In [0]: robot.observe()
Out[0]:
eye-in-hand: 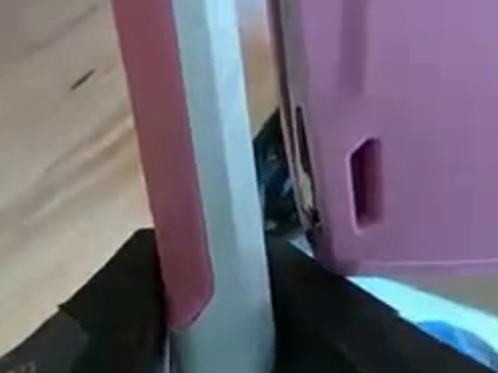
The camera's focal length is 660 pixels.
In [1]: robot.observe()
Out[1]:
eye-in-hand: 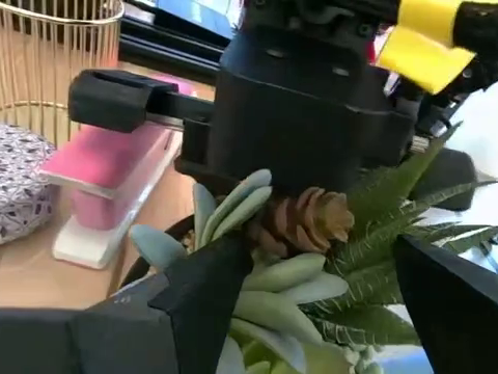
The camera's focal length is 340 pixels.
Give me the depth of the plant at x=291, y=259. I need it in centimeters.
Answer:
The plant at x=291, y=259 sits 10.4cm from the camera.
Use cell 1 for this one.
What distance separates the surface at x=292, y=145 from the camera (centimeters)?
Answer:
The z-distance from the camera to the surface at x=292, y=145 is 9.2cm.
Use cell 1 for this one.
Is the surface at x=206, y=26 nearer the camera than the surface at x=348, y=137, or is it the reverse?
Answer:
Between the surface at x=206, y=26 and the surface at x=348, y=137, the one closer to the camera is the surface at x=348, y=137.
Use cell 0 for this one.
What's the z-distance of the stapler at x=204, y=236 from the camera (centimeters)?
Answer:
The stapler at x=204, y=236 sits 7.5cm from the camera.
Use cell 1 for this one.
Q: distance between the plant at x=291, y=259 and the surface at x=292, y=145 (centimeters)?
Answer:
The distance from the plant at x=291, y=259 to the surface at x=292, y=145 is 3.6cm.
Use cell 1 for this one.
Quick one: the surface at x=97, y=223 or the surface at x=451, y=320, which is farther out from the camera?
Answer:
Between the surface at x=451, y=320 and the surface at x=97, y=223, the one lying at greater depth is the surface at x=97, y=223.
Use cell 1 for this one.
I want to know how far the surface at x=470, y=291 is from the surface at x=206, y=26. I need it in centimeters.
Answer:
The 3D distance between the surface at x=470, y=291 and the surface at x=206, y=26 comes to 44.0cm.
